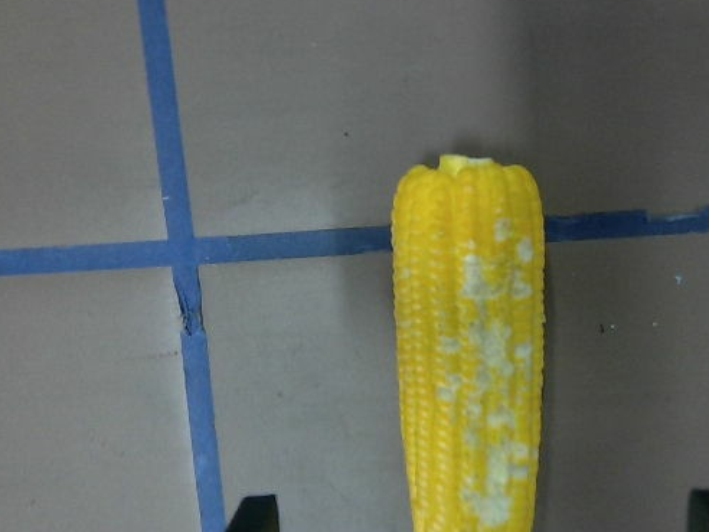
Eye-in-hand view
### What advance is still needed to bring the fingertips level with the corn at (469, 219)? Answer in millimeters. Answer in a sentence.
The forward offset of the corn at (469, 219) from the gripper's fingertips along the tool axis is 51 mm.

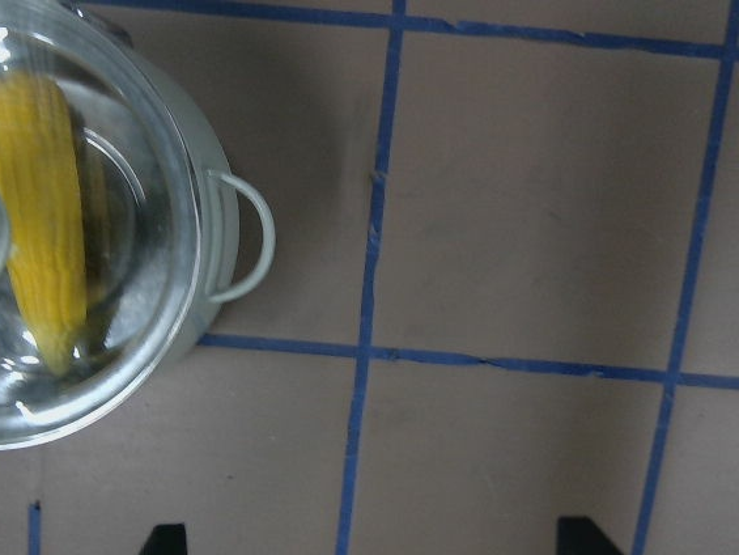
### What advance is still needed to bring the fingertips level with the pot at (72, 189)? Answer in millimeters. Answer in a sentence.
The forward offset of the pot at (72, 189) from the gripper's fingertips along the tool axis is 217 mm.

